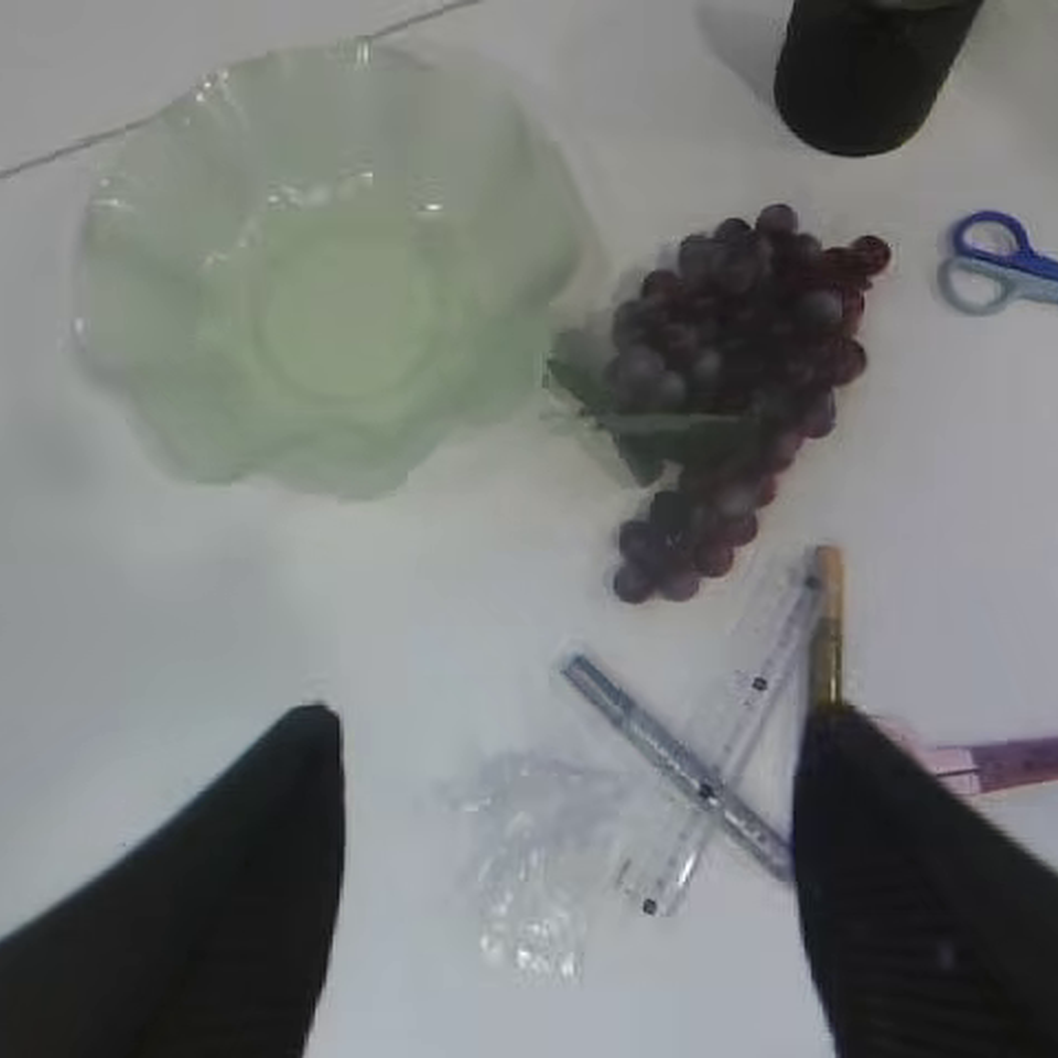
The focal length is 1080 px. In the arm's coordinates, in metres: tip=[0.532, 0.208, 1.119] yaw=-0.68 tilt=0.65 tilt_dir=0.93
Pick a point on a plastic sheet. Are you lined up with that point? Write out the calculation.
Plastic sheet: pixel (547, 858)
Where the gripper would land if lowered straight down: (581, 801)
Error right in the picture ~ -0.015 m
Error up in the picture ~ -0.023 m
Picture right, in the arm's axes = (cos(yaw), sin(yaw)) = (cos(-0.68), sin(-0.68)) = (0.778, -0.629)
Picture up, in the arm's axes = (-sin(yaw), cos(yaw)) = (0.629, 0.778)
Move = error right * picture right + error up * picture up = -0.015 * (0.778, -0.629) + (-0.023) * (0.629, 0.778) = (-0.026, -0.008) m
New position = tip + move = (0.532, 0.208) + (-0.026, -0.008) = (0.506, 0.200) m
Length of the move = sqrt((-0.026)**2 + (-0.008)**2) = 0.027 m
Lined up (within 0.02 m)? 0.027 >= 0.02, so no
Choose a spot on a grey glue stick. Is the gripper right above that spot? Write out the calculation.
Grey glue stick: pixel (673, 761)
Where the gripper would land if lowered straight down: (581, 801)
Error right in the picture ~ 0.039 m
Error up in the picture ~ 0.016 m
Picture right, in the arm's axes = (cos(yaw), sin(yaw)) = (cos(-0.68), sin(-0.68)) = (0.778, -0.629)
Picture up, in the arm's axes = (-sin(yaw), cos(yaw)) = (0.629, 0.778)
Move = error right * picture right + error up * picture up = 0.039 * (0.778, -0.629) + 0.016 * (0.629, 0.778) = (0.040, -0.012) m
New position = tip + move = (0.532, 0.208) + (0.040, -0.012) = (0.572, 0.196) m
Length of the move = sqrt(0.040**2 + (-0.012)**2) = 0.042 m
Lined up (within 0.02 m)? 0.042 >= 0.02, so no
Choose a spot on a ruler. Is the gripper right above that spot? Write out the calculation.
Ruler: pixel (726, 741)
Where the gripper would land if lowered straight down: (581, 801)
Error right in the picture ~ 0.062 m
Error up in the picture ~ 0.025 m
Picture right, in the arm's axes = (cos(yaw), sin(yaw)) = (cos(-0.68), sin(-0.68)) = (0.778, -0.629)
Picture up, in the arm's axes = (-sin(yaw), cos(yaw)) = (0.629, 0.778)
Move = error right * picture right + error up * picture up = 0.062 * (0.778, -0.629) + 0.025 * (0.629, 0.778) = (0.064, -0.020) m
New position = tip + move = (0.532, 0.208) + (0.064, -0.020) = (0.596, 0.188) m
Length of the move = sqrt(0.064**2 + (-0.020)**2) = 0.067 m
Lined up (within 0.02 m)? 0.067 >= 0.02, so no
